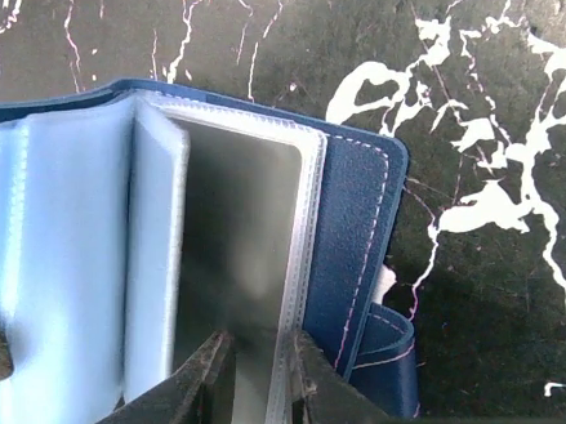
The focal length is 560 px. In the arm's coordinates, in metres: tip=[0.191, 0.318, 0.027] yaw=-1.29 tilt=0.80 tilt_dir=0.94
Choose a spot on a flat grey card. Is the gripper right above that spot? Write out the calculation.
Flat grey card: pixel (237, 259)
Spot straight below the gripper: (256, 343)
Offset right in the image ≈ -0.004 m
Offset up in the image ≈ 0.024 m
Image right, in the arm's axes = (cos(yaw), sin(yaw)) = (cos(-1.29), sin(-1.29)) = (0.277, -0.961)
Image up, in the arm's axes = (-sin(yaw), cos(yaw)) = (0.961, 0.277)
Move = offset right · image right + offset up · image up = -0.004 · (0.277, -0.961) + 0.024 · (0.961, 0.277) = (0.022, 0.010) m
Target = tip + move = (0.191, 0.318) + (0.022, 0.010) = (0.213, 0.328) m
Distance to move = √(0.022² + 0.010²) = 0.024 m
Lined up (within 0.02 m)? 0.024 ≥ 0.02, so no
